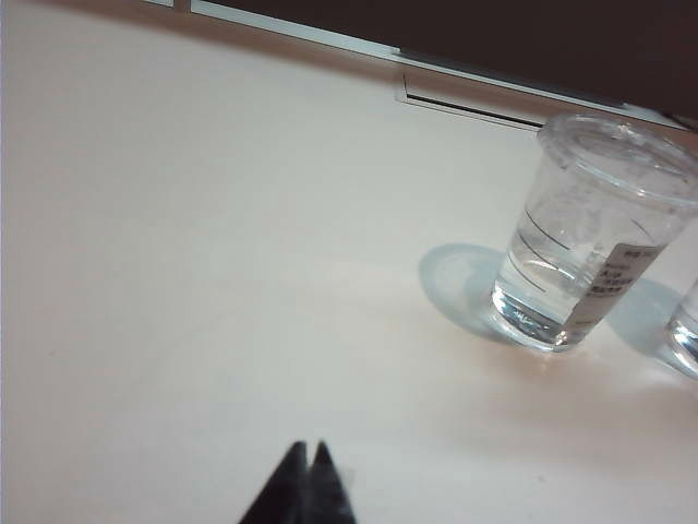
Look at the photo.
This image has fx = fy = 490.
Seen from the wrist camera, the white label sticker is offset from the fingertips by 0.15 m right.
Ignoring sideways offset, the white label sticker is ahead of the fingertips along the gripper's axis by 0.16 m.
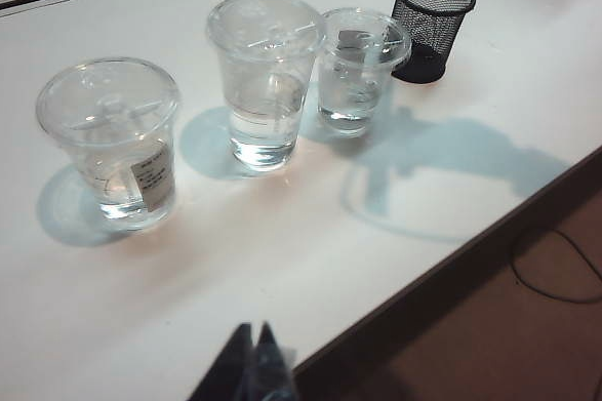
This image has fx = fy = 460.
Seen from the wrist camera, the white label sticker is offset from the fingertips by 0.10 m left.
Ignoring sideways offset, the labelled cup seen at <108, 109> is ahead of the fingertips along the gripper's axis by 0.23 m.
